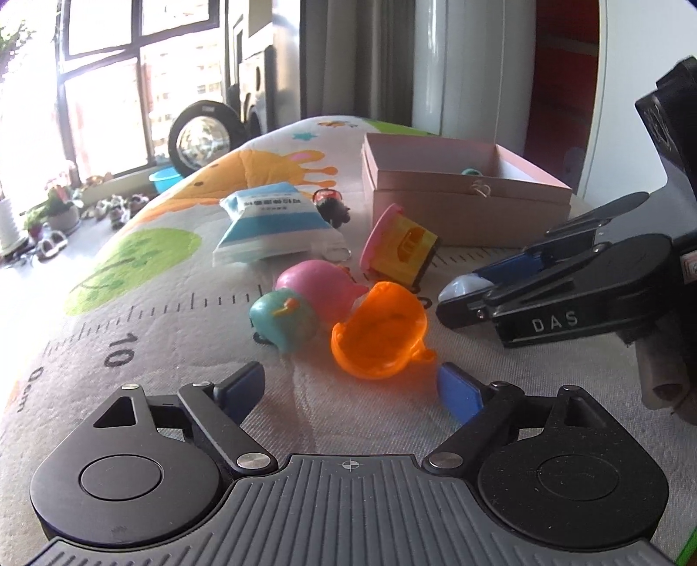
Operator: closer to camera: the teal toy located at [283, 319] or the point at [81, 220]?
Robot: teal toy located at [283, 319]
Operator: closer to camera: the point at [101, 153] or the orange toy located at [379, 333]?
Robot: orange toy located at [379, 333]
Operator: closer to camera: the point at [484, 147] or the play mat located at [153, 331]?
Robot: play mat located at [153, 331]
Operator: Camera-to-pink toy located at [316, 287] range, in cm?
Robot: 18.6
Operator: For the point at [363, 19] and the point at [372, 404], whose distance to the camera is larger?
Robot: point at [363, 19]
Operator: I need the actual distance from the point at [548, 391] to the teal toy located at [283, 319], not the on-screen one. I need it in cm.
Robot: 15.7
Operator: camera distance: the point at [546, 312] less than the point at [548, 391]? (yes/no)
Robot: yes
